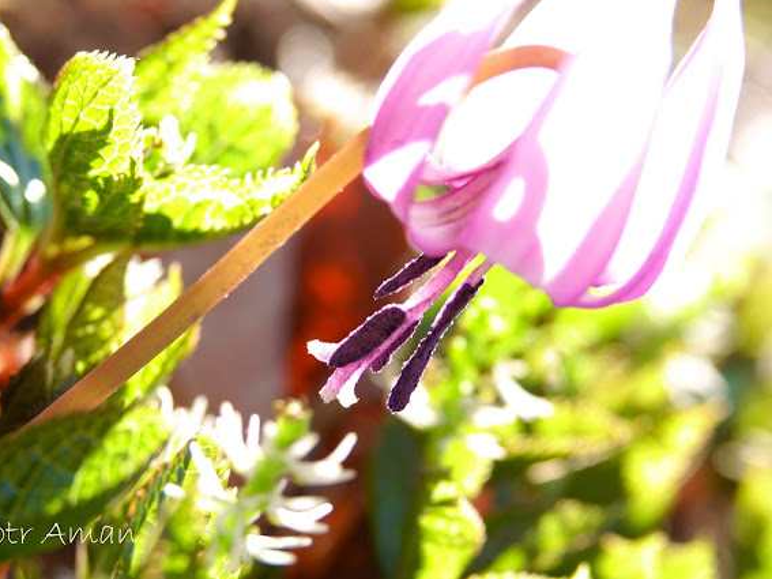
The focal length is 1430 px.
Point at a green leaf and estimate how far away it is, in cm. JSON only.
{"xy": [2, 124], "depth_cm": 18.5}
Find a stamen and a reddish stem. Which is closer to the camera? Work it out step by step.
Stamen: at (432, 343), depth ≈ 16.7 cm
Reddish stem: at (3, 308), depth ≈ 18.8 cm
Comparison: 16.7 < 18.8
Closer to the camera: stamen
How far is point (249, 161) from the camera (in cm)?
18.6
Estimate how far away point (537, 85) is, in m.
0.17
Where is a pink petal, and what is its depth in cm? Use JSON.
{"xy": [583, 150], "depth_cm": 14.4}
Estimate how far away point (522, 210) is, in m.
0.14
